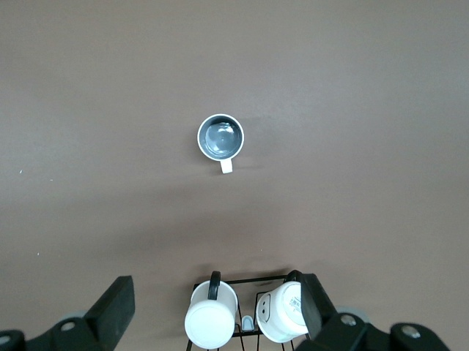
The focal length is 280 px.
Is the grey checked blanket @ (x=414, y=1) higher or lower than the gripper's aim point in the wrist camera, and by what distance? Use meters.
no grey checked blanket in this image
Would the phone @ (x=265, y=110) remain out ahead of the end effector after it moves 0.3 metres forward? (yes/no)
no phone in view
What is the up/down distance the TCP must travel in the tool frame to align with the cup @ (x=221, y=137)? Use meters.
0.090 up
